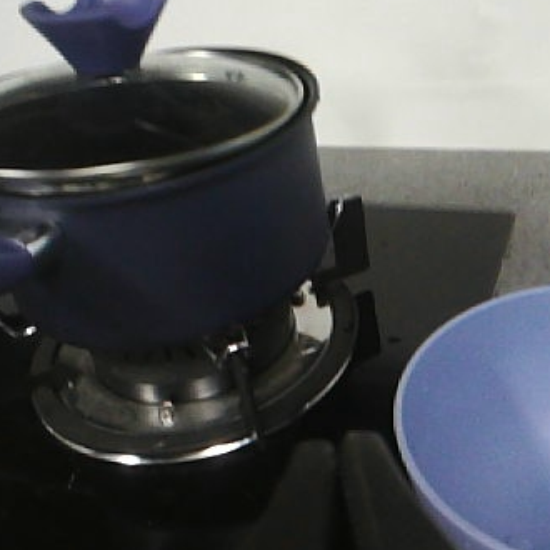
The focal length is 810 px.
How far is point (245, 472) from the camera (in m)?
0.376
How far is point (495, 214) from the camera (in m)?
0.543
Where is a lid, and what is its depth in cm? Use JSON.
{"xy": [14, 150], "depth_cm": 33.8}
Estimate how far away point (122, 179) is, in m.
0.310
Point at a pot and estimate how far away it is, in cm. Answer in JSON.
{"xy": [147, 194], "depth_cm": 31.3}
